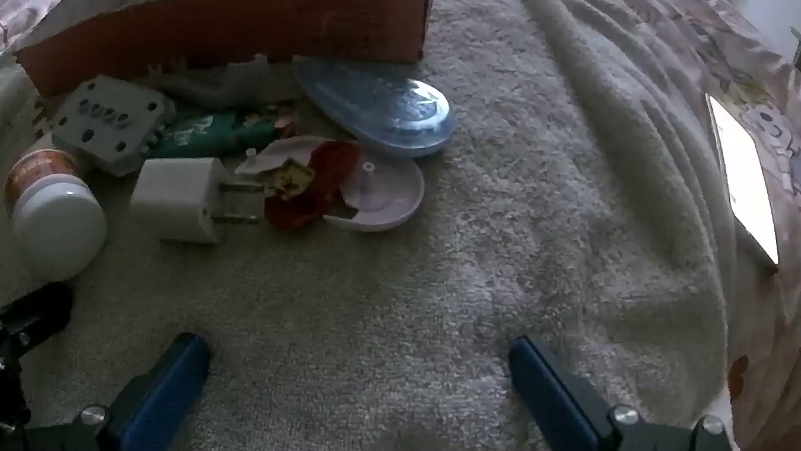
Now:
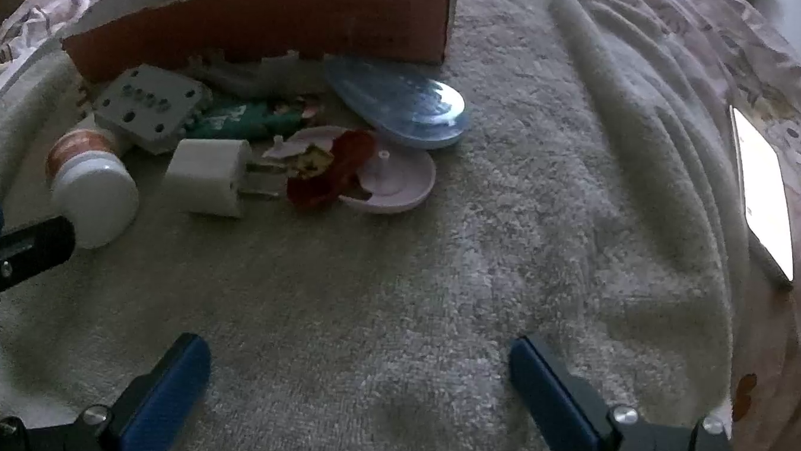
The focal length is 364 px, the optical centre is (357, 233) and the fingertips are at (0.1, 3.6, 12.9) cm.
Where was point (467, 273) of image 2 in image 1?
[465, 289]
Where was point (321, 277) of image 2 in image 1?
[311, 305]
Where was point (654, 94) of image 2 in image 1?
[637, 87]
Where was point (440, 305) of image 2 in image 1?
[440, 326]
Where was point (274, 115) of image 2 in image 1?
[244, 126]
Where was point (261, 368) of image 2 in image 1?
[255, 407]
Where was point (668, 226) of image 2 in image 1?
[662, 223]
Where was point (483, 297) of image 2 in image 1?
[484, 313]
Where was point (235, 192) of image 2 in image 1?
[209, 217]
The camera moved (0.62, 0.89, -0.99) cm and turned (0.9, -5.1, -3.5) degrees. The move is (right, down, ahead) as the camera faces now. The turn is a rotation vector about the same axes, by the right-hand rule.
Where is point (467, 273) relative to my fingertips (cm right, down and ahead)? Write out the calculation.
Match in image 1: (465, 289)
Lens distortion: small
Corrected for the turn = (465, 289) rotated by (-0.9, 5.1, 3.5) degrees = (498, 304)
Parallax in x = 498 - 467 = 31 px
Pixels from centre = 498 - 357 = 141 px
Depth = (focal length * move right - pixels from centre * move ahead) / parallax = (364 * 0.62 - 141 * (-0.99)) / 31 = (225.68 - (-139.59)) / 31 = 365.27 / 31 = 11.8 cm
Right of the camera = (x - centre x) * depth / focal length = (467 - 357) * 11.8 / 364 = 3.6 cm
Down from the camera = (y - centre y) * depth / focal length = (273 - 233) * 11.8 / 364 = 1.3 cm
Offset = (right, down, depth) - fingertips = (3.6, 1.3, 11.8) - (0.1, 3.6, 12.9) = (3.5, -2.3, -1.1) cm
Between the fingers? no
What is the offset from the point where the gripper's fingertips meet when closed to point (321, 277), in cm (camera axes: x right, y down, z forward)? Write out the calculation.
Match in image 1: (311, 305)
Lens distortion: small
Corrected for the turn = (311, 305) rotated by (-0.9, 5.1, 3.5) degrees = (339, 308)
Parallax in y = 308 - 277 = 31 px
Pixels from centre = 308 - 233 = 75 px
Depth = (focal length * move down - pixels from centre * move ahead) / parallax = (364 * 0.89 - 75 * (-0.99)) / 31 = (323.96 - (-74.25)) / 31 = 398.21 / 31 = 12.8 cm
Right of the camera = (x - centre x) * depth / focal length = (321 - 357) * 12.8 / 364 = -1.3 cm
Down from the camera = (y - centre y) * depth / focal length = (277 - 233) * 12.8 / 364 = 1.5 cm
Offset = (right, down, depth) - fingertips = (-1.3, 1.5, 12.8) - (0.1, 3.6, 12.9) = (-1.4, -2.1, -0.1) cm
Between the fingers? no
